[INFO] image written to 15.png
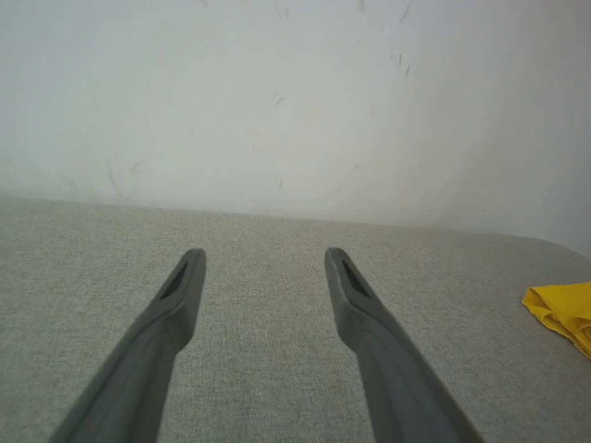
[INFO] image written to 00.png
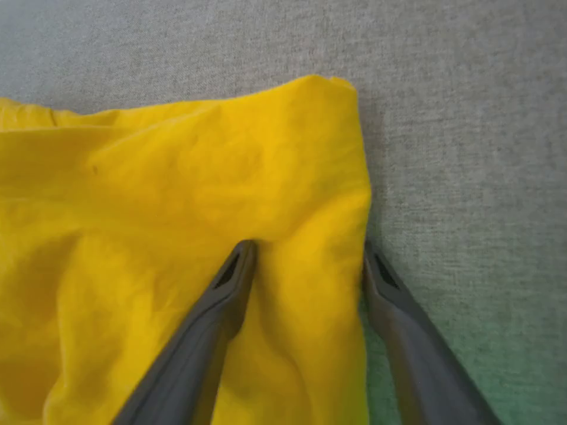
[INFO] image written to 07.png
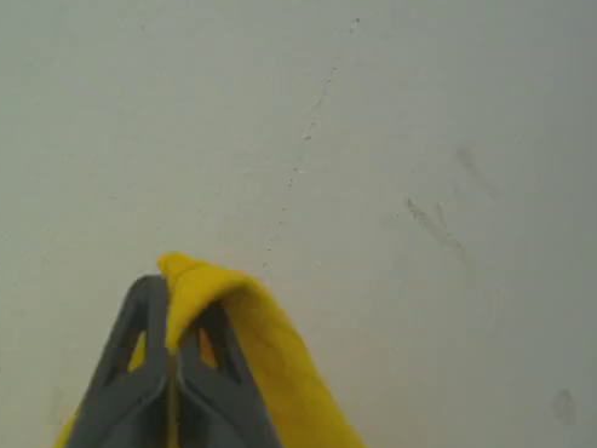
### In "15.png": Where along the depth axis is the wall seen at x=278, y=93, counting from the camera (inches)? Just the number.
16.8

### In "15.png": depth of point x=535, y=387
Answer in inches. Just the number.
8.6

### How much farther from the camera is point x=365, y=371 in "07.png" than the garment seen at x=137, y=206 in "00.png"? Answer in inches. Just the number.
4.1

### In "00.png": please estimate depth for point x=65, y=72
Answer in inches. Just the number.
7.5

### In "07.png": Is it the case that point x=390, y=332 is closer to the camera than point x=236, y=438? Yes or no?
no

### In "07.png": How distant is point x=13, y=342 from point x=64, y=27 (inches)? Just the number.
4.1

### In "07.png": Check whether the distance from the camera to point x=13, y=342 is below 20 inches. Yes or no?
yes

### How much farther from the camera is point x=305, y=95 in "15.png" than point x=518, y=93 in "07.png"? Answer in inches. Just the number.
8.4

